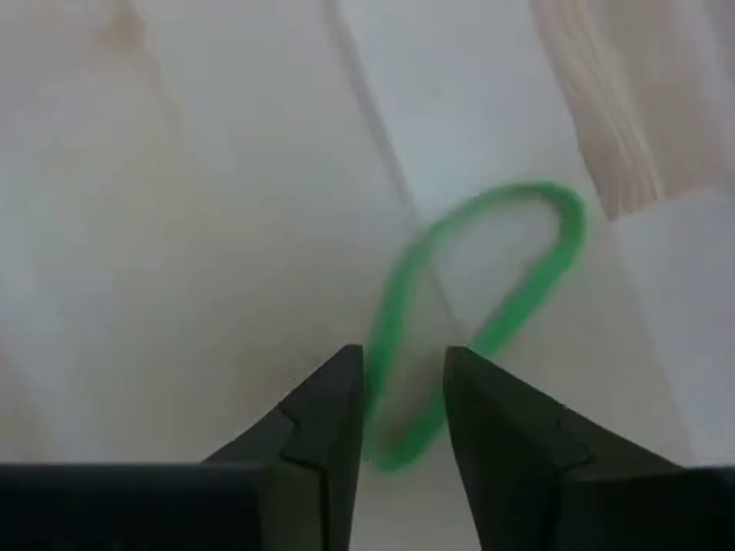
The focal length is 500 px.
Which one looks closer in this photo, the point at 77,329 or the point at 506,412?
the point at 506,412

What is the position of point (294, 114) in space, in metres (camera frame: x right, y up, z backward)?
(-0.017, 0.038, -0.117)

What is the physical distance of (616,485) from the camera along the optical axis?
48 millimetres

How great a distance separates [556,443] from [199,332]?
80 mm

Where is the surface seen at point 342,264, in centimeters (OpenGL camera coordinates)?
(-0.6, 0.3, -11.7)

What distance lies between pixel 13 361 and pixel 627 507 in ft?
0.398

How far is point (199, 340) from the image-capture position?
4.46 inches

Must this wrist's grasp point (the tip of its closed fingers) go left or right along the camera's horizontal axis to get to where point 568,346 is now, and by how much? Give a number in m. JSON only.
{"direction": "right", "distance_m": 0.041}

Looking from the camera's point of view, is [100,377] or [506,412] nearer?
[506,412]

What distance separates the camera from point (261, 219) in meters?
0.115

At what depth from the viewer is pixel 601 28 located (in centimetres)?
12.5

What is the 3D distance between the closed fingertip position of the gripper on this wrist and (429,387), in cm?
1.3

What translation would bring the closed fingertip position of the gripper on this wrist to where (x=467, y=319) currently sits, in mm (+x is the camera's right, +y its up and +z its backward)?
(16, 9, -10)

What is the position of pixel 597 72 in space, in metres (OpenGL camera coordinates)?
(0.057, 0.050, -0.124)

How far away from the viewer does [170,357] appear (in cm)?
11.2

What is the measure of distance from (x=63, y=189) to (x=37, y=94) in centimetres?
2.3

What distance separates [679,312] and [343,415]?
9.7 centimetres

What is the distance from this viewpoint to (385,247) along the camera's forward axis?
0.118m

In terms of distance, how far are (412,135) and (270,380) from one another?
0.219 ft

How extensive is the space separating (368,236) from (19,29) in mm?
93

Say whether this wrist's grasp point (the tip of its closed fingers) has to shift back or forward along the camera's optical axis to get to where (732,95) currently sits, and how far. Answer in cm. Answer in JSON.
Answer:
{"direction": "forward", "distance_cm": 1.8}

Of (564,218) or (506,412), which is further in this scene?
(564,218)

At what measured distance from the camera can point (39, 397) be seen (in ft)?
0.359

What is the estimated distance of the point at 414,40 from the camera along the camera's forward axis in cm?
12.0

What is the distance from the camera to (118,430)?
0.364 feet
